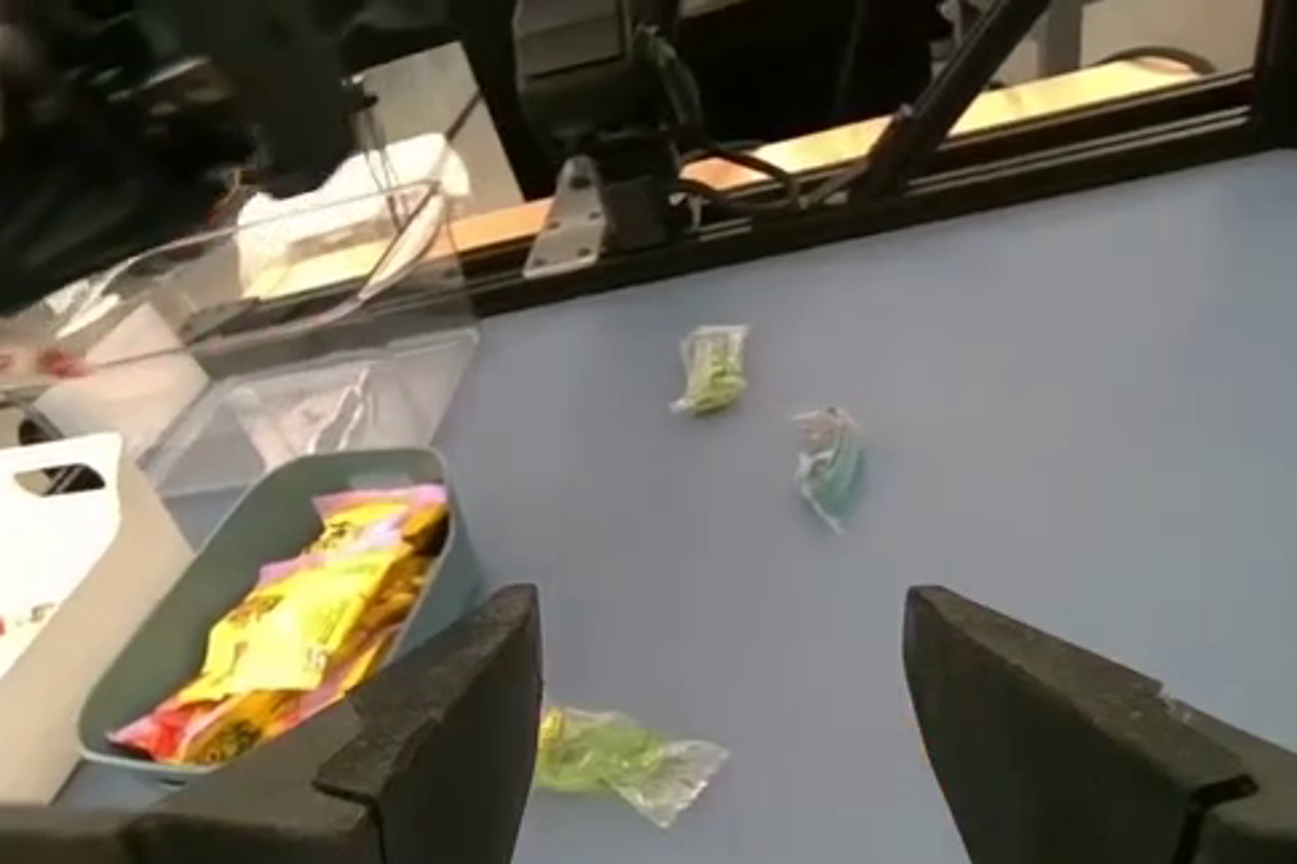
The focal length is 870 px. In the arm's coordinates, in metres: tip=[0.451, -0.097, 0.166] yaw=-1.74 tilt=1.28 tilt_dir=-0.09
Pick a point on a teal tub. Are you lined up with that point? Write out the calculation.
Teal tub: at (439, 581)
Spot straight below the gripper: below the picture
Offset right in the picture ~ -0.129 m
Offset up in the picture ~ 0.173 m
Picture right, in the arm's axes = (cos(yaw), sin(yaw)) = (cos(-1.74), sin(-1.74)) = (-0.168, -0.986)
Picture up, in the arm's axes = (-sin(yaw), cos(yaw)) = (0.986, -0.168)
Move = offset right * picture right + offset up * picture up = -0.129 * (-0.168, -0.986) + 0.173 * (0.986, -0.168) = (0.192, 0.098) m
Goal = tip + move = (0.451, -0.097) + (0.192, 0.098) = (0.643, 0.001) m
Distance to move = sqrt(0.192**2 + 0.098**2) = 0.216 m
Lined up (within 0.02 m)? 0.216 >= 0.02, so no
